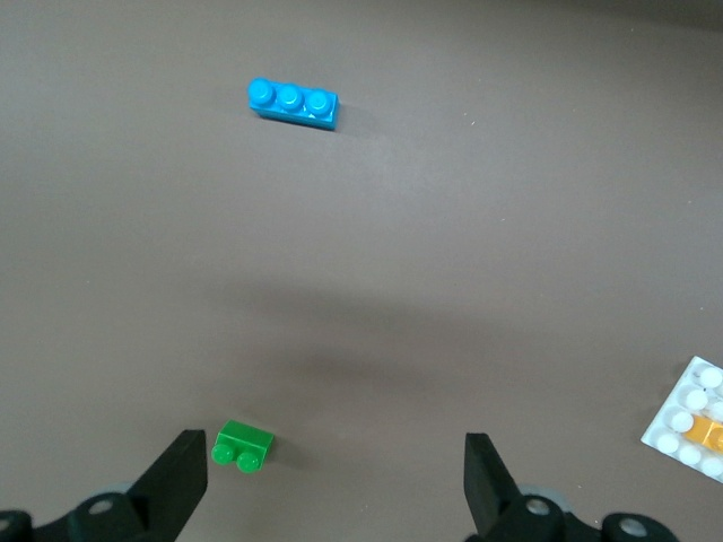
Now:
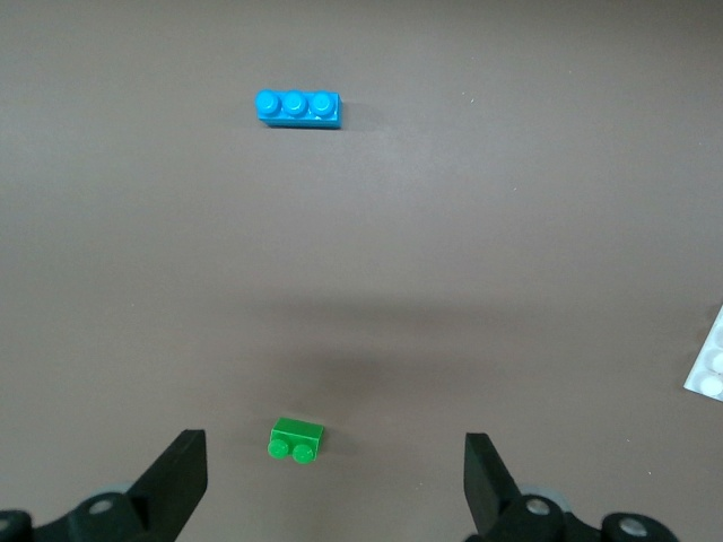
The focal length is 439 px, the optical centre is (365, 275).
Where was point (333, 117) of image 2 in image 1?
[328, 118]
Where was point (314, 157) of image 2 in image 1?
[303, 156]
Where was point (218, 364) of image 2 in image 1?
[172, 356]
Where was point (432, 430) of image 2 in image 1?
[385, 453]
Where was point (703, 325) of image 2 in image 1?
[667, 381]
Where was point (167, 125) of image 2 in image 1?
[152, 99]
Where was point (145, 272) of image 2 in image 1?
[106, 250]
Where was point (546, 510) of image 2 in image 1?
on the gripper
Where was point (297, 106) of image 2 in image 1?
[292, 101]
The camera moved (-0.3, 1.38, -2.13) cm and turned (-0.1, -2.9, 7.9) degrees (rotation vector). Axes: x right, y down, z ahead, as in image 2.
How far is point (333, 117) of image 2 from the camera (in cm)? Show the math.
Match in image 1: (328, 118)
Lens distortion: small
With the camera's turn undone = (328, 118) rotated by (0.1, 2.9, -7.9) degrees = (329, 123)
Parallax in y = 123 - 117 = 6 px, too small to triangulate
Estimated depth ≈ 50.2 cm
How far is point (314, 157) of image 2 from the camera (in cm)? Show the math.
Match in image 1: (303, 156)
Lens distortion: small
With the camera's turn undone = (303, 156) rotated by (0.1, 2.9, -7.9) degrees = (310, 164)
Parallax in y = 164 - 157 = 7 px, too small to triangulate
Estimated depth ≈ 54.4 cm
